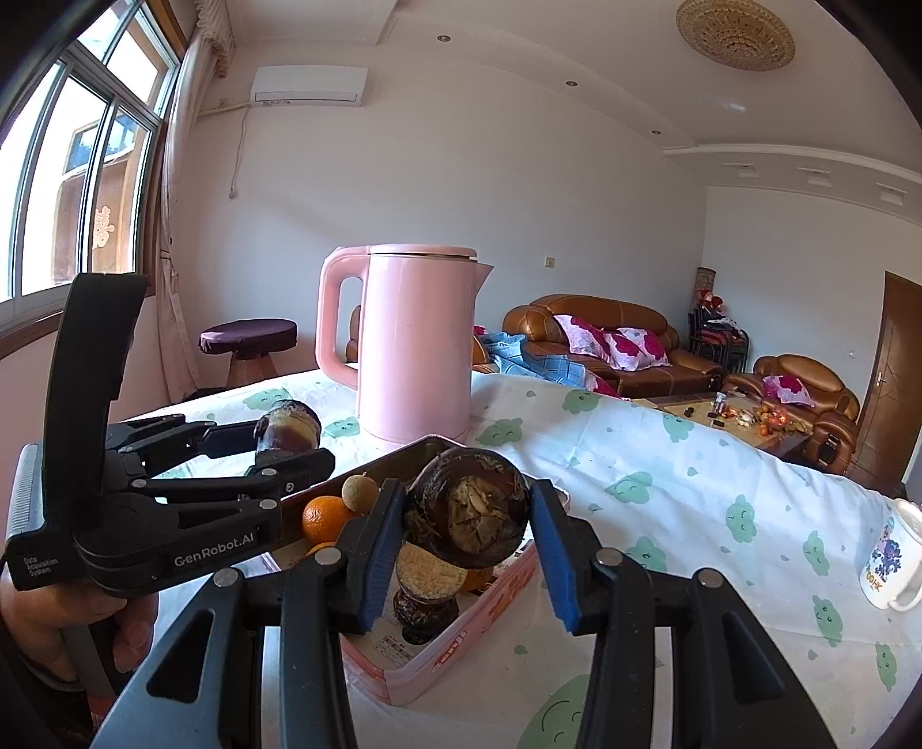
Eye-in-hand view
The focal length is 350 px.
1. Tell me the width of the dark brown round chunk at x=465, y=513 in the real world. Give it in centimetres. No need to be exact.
4 cm
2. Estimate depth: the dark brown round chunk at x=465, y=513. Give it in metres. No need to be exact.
0.10 m
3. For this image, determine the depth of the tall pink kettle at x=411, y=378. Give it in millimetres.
373 mm
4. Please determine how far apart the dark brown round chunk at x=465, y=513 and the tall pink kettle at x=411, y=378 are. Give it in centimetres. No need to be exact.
28 cm
